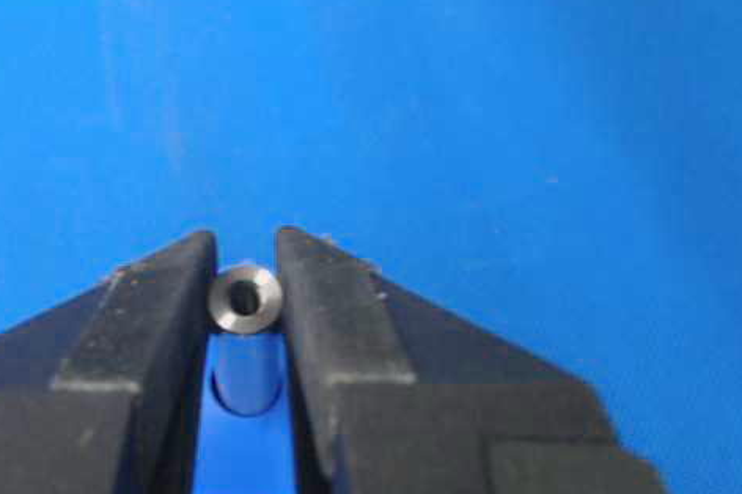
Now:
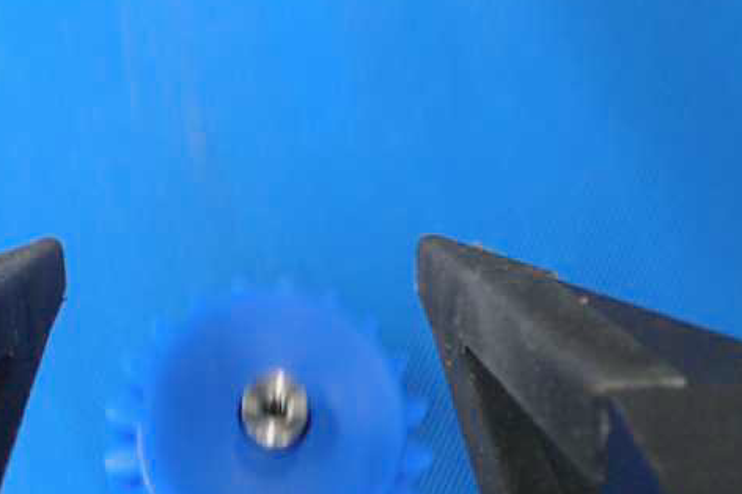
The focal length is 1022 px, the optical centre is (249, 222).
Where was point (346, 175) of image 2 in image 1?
[319, 183]
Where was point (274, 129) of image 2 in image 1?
[249, 139]
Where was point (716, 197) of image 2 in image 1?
[678, 200]
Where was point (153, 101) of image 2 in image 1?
[131, 113]
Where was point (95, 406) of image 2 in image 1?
hidden
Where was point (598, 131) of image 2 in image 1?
[564, 138]
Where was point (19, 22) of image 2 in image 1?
[1, 38]
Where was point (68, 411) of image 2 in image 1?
hidden
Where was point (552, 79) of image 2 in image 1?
[519, 88]
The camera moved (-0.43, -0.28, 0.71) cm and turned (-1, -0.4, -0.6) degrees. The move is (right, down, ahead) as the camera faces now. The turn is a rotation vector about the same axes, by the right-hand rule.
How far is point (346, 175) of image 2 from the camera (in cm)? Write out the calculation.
Same point in image 1: (319, 183)
Lens distortion: small
Corrected for the turn = (319, 183) rotated by (1, 0.4, 0.6) degrees = (327, 166)
Parallax in x = 327 - 346 = -19 px
Pixels from centre = 327 - 249 = 78 px
Depth = (focal length * move right - pixels from centre * move ahead) / parallax = (1022 * (-0.43) - 78 * 0.71) / (-19) = (-439.46 - 55.38) / (-19) = -494.84 / (-19) = 26.0 cm
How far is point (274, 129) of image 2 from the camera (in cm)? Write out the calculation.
Same point in image 1: (249, 139)
Lens distortion: small
Corrected for the turn = (249, 139) rotated by (1, 0.4, 0.6) degrees = (257, 121)
Parallax in x = 257 - 274 = -17 px
Pixels from centre = 257 - 249 = 8 px
Depth = (focal length * move right - pixels from centre * move ahead) / parallax = (1022 * (-0.43) - 8 * 0.71) / (-17) = (-439.46 - 5.68) / (-17) = -445.14 / (-17) = 26.2 cm
